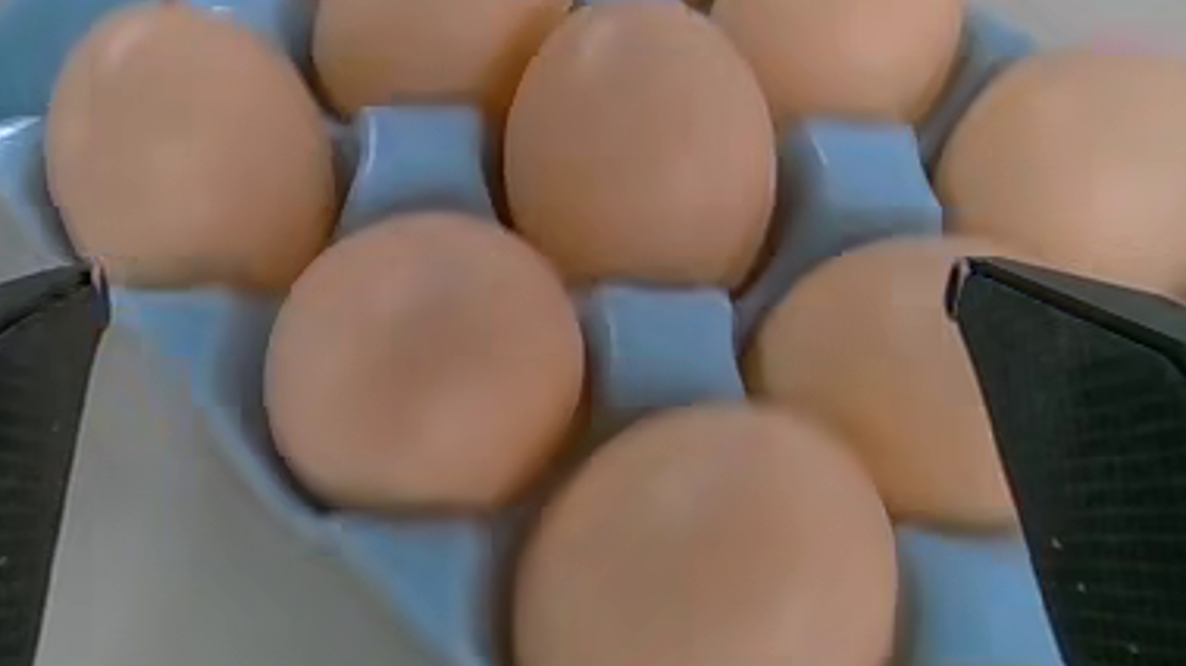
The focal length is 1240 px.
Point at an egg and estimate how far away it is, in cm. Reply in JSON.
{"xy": [189, 151], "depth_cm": 17.7}
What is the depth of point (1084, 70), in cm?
20.7
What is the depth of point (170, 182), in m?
0.176
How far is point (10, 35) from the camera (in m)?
0.224
